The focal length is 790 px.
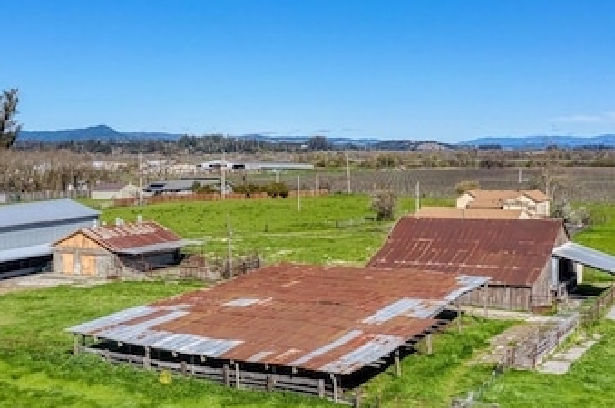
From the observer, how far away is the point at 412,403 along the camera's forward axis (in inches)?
1022

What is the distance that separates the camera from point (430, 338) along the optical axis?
32605mm

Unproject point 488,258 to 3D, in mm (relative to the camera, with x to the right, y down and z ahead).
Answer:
(9966, 3023, 43481)

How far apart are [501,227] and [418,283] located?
9816 millimetres

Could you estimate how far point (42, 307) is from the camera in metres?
42.9

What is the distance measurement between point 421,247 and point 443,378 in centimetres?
1786

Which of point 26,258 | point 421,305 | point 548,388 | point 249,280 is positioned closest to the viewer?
point 548,388

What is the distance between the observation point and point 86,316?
39.9 metres

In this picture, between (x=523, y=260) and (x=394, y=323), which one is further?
(x=523, y=260)

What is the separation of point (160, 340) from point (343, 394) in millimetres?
7600

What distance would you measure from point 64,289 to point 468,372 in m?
28.3

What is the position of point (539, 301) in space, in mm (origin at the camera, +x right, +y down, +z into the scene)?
(12207, 5184, 41621)

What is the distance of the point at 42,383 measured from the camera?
28882 mm

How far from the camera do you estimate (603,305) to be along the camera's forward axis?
41.1 meters

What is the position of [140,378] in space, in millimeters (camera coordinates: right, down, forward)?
(-6129, 6406, 28566)

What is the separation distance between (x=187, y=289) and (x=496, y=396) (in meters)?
24.1

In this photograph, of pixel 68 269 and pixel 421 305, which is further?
pixel 68 269

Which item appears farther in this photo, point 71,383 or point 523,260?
point 523,260

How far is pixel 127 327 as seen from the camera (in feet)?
103

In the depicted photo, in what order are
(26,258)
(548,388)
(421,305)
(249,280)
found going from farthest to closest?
(26,258) → (249,280) → (421,305) → (548,388)

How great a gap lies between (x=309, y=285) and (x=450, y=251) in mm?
10372

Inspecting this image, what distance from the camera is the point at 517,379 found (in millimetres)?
28685

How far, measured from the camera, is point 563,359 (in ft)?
104
